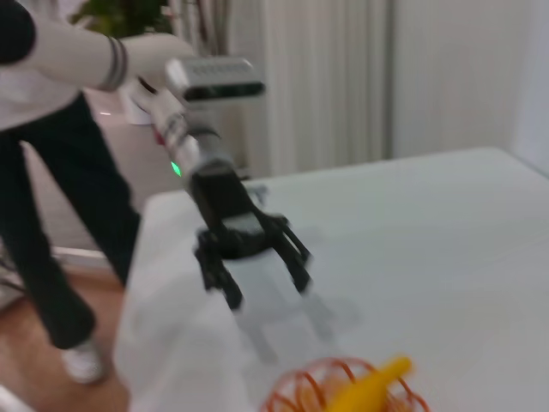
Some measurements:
[request] 22 centimeters — is pixel [486, 303] closer than that to the camera? (Y/N)
[reply] N
[request] 40 centimeters — is pixel [198, 122] closer than that to the camera? (Y/N)
[reply] N
[request] 100 centimeters — is pixel [337, 315] closer than that to the camera? (Y/N)
[reply] Y
[request] 90 centimeters — is pixel [78, 262] closer than that to the camera? (Y/N)
[reply] N
[request] 50 centimeters — is pixel [513, 238] closer than that to the camera? (Y/N)
[reply] N
[request] 100 centimeters — is pixel [382, 148] closer than that to the camera? (Y/N)
[reply] N
[request] How much distance lies between pixel [382, 148] and pixel [513, 238], point to point? (Unit: centimetres) Digits only.
[reply] 106.2
